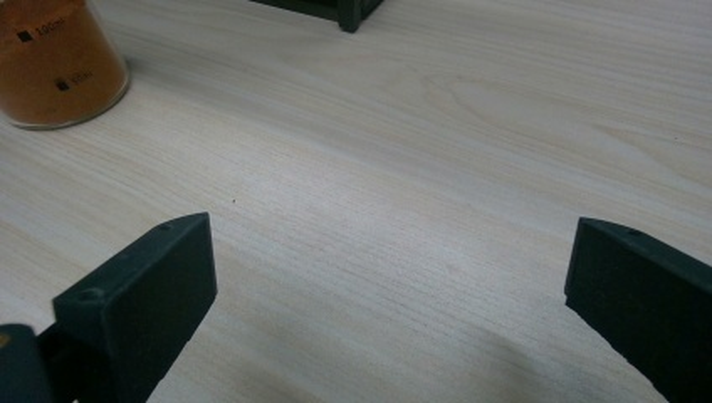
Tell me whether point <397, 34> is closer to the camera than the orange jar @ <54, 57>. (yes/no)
No

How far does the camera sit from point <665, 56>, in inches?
That's 10.5 inches.

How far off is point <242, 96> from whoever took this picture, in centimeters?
23.2 centimeters or so.

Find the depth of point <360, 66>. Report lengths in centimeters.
Estimated at 25.4 centimeters.

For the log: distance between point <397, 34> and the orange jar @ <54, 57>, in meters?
It's about 0.217 meters.

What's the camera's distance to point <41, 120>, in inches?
Depth: 8.1 inches.

